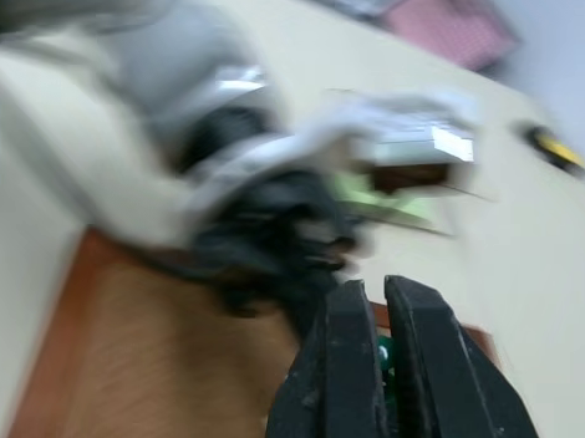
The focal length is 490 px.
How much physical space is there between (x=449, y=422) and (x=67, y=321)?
0.223 m

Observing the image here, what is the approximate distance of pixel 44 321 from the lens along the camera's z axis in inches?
9.54

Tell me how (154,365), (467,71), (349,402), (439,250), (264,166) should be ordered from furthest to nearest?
(467,71), (439,250), (154,365), (264,166), (349,402)

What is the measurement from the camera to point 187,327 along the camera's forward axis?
265mm

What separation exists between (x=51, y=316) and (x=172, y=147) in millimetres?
101

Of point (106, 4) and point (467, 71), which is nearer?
point (106, 4)

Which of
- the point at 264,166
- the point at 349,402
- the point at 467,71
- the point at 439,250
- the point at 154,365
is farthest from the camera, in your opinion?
the point at 467,71

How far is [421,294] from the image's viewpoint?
0.083 m

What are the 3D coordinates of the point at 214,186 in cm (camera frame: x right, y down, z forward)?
(-3.2, -1.3, 20.6)

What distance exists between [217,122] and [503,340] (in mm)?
308

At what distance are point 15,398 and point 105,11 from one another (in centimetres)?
16.9

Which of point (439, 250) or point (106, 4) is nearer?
point (106, 4)

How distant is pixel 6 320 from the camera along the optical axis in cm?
23.5

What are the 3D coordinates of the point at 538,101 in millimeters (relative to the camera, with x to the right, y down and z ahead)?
(442, -212, 861)

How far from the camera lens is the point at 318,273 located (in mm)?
201

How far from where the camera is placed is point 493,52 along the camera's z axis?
2.725 ft

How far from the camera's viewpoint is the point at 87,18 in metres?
0.214

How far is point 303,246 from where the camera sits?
202 millimetres

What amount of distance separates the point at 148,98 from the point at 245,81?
43 mm

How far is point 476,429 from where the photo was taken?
5.8 cm

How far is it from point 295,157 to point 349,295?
0.120m

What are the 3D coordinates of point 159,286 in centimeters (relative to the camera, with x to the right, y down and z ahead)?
(-7.3, 3.8, 27.5)
